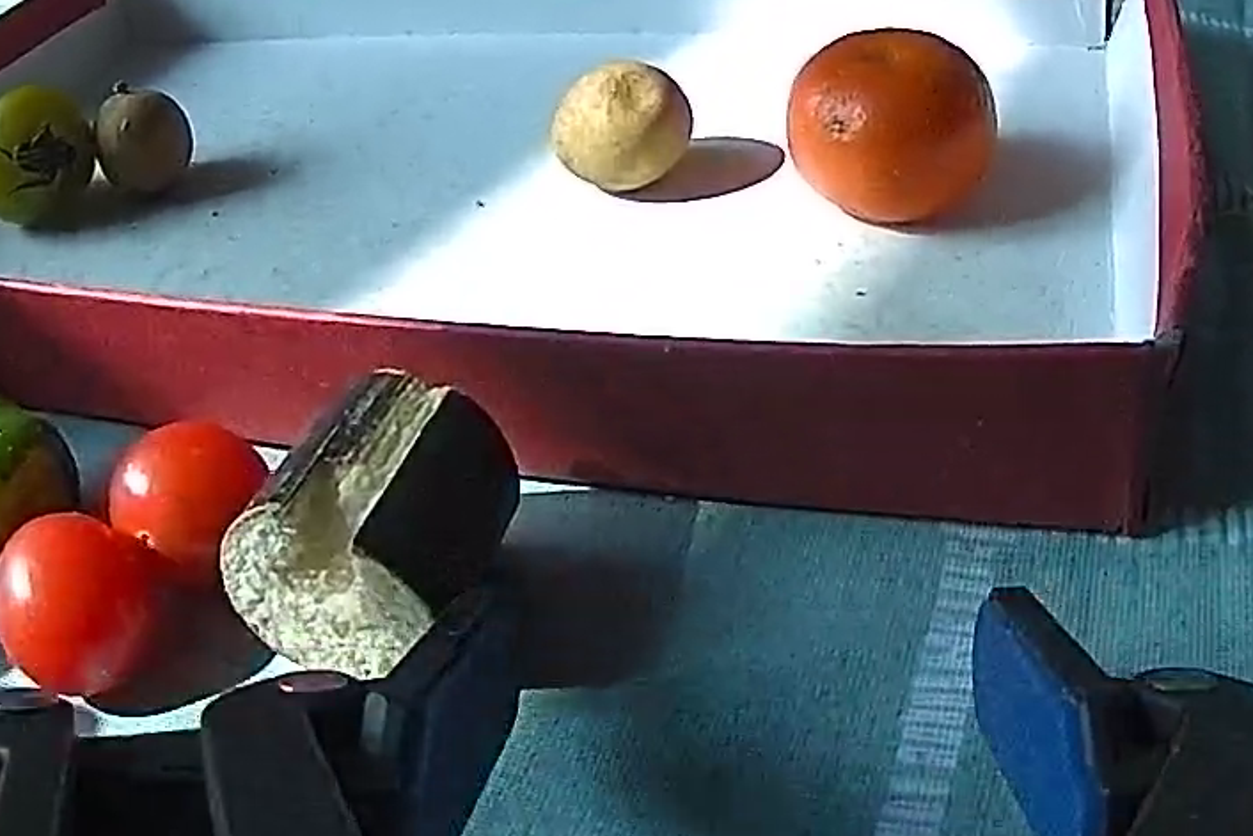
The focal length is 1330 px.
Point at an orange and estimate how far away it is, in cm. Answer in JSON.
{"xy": [895, 112], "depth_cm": 26.0}
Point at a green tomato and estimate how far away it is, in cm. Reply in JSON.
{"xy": [27, 162], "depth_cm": 28.1}
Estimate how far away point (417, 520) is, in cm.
17.0
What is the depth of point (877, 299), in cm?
25.2
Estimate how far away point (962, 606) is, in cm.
18.6
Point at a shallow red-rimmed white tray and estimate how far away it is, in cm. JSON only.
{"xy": [322, 80], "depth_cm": 35.5}
